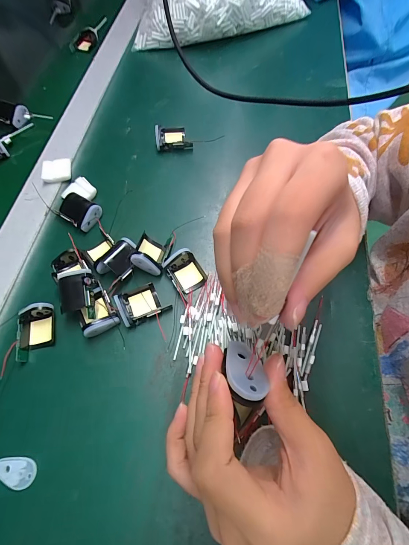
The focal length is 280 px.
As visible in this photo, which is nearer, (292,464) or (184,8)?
(292,464)

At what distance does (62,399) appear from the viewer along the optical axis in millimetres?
263

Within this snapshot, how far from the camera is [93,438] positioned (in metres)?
0.249

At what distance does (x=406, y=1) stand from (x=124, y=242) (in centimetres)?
88.1

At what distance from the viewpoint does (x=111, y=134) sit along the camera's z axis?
0.421 m

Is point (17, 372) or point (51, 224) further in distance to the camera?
point (51, 224)

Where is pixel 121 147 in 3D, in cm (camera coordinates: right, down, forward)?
(-12.3, -18.6, 40.9)

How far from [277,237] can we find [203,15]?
1.939ft

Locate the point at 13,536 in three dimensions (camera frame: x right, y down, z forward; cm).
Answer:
(-15.3, 21.2, 22.1)

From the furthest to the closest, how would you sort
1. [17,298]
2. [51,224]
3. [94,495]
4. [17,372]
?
[51,224] > [17,298] > [17,372] > [94,495]

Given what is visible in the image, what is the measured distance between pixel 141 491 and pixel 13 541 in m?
0.104

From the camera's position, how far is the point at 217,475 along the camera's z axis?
4.23 inches

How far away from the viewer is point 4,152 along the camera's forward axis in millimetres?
400

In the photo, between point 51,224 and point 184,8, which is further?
point 184,8

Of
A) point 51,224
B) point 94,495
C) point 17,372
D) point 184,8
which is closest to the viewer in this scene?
point 94,495

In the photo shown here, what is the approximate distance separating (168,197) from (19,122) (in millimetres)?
285

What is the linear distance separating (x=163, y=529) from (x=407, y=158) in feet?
1.221

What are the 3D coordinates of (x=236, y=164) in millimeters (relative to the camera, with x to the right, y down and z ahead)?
(47, -159, 406)

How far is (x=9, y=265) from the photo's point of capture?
1.053 feet

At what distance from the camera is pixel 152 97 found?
0.466 meters

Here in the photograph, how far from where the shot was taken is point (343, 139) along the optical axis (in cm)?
25.3

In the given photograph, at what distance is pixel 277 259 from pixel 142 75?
1.751 ft

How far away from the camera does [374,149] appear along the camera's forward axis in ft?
0.852
